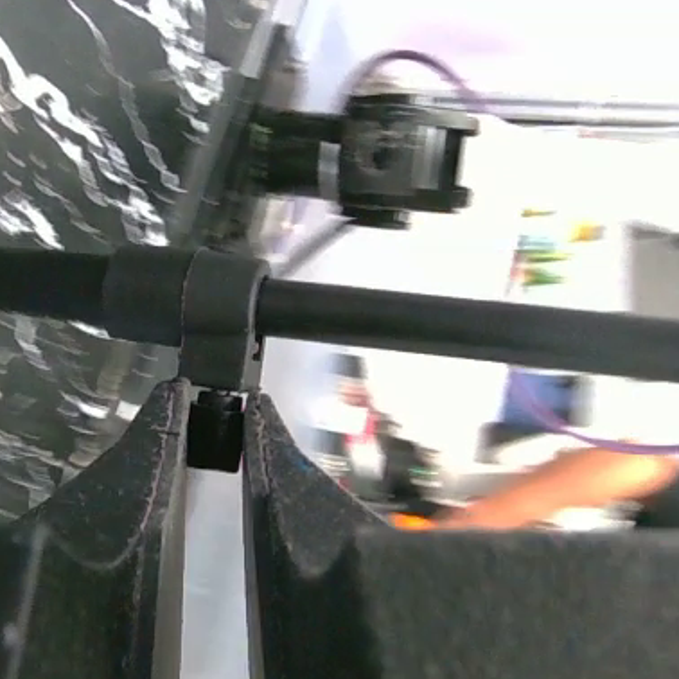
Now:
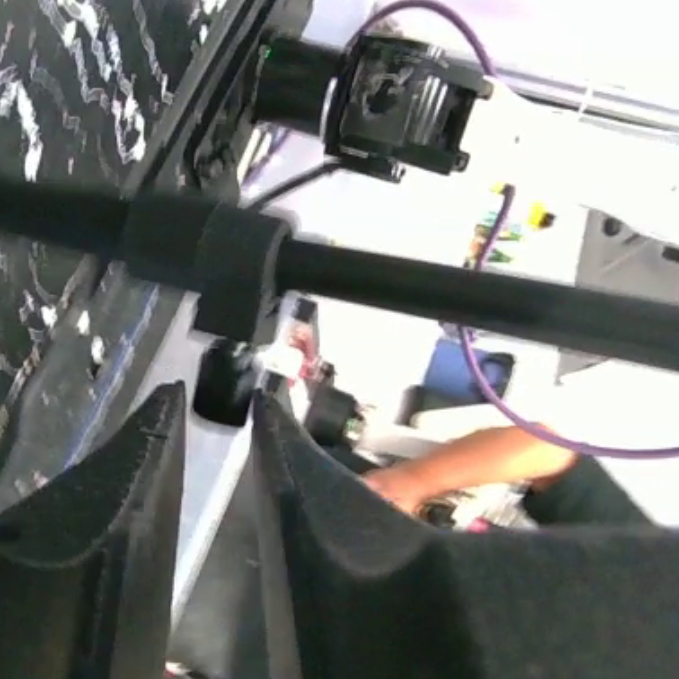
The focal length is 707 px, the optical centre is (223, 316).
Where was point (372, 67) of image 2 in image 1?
[363, 125]
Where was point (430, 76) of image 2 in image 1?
[420, 125]
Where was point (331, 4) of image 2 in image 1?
[322, 75]
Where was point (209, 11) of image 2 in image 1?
[203, 107]
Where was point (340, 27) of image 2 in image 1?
[333, 95]
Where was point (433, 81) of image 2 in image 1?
[423, 133]
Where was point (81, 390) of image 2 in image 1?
hidden
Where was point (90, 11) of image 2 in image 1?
[87, 127]
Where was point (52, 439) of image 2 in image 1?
hidden
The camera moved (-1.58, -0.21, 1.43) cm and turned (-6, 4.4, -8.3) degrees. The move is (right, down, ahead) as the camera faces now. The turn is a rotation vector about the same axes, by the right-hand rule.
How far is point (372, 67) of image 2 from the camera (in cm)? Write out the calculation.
In image 1: (363, 125)
Lens distortion: small
With the camera's turn undone = (363, 125) rotated by (6, -4.4, 8.3) degrees = (343, 66)
Parallax in x = 343 − 372 = -29 px
Pixels from centre = 343 − 223 = 120 px
Depth = (focal length × move right − pixels from centre × move ahead) / parallax = (707 × (-1.58) − 120 × 1.43) / (-29) = (-1117.06 − 171.6) / (-29) = -1288.66 / (-29) = 44.4 cm
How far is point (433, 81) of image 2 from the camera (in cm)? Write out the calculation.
In image 1: (423, 133)
Lens distortion: small
With the camera's turn undone = (423, 133) rotated by (6, -4.4, 8.3) degrees = (401, 84)
Parallax in x = 401 − 433 = -32 px
Pixels from centre = 401 − 223 = 178 px
Depth = (focal length × move right − pixels from centre × move ahead) / parallax = (707 × (-1.58) − 178 × 1.43) / (-32) = (-1117.06 − 254.54) / (-32) = -1371.6 / (-32) = 42.9 cm
